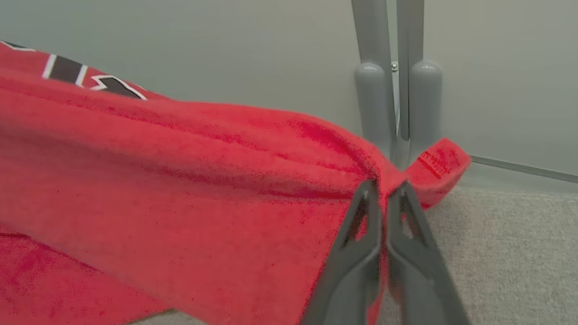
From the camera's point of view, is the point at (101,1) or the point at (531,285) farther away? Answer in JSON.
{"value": "point at (101,1)"}

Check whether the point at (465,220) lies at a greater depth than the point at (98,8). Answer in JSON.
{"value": false}

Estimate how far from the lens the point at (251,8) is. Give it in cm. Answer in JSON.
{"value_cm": 45.8}

